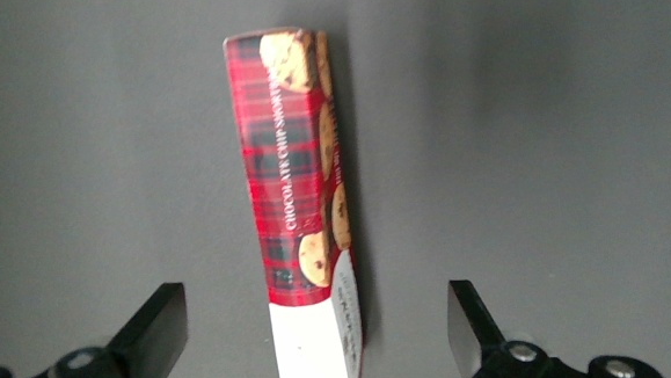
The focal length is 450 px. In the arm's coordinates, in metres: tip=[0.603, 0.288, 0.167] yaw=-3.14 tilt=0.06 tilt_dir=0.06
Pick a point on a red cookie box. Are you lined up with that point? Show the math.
Red cookie box: pixel (300, 202)
Spot straight below the gripper: (338, 185)
Offset right in the image ≈ -0.015 m
Offset up in the image ≈ 0.006 m, ignoring height (the point only appears below the landing spot because of the viewpoint)
Image right, in the arm's axes = (cos(yaw), sin(yaw)) = (cos(-3.14), sin(-3.14)) = (-1.000, -0.002)
Image up, in the arm's axes = (-sin(yaw), cos(yaw)) = (0.002, -1.000)
Move = offset right · image right + offset up · image up = -0.015 · (-1.000, -0.002) + 0.006 · (0.002, -1.000) = (0.015, -0.006) m
New position = tip + move = (0.603, 0.288) + (0.015, -0.006) = (0.618, 0.282) m
Distance to move = √(0.015² + (-0.006)²) = 0.016 m
Lined up (within 0.02 m)? 0.016 < 0.02, so yes
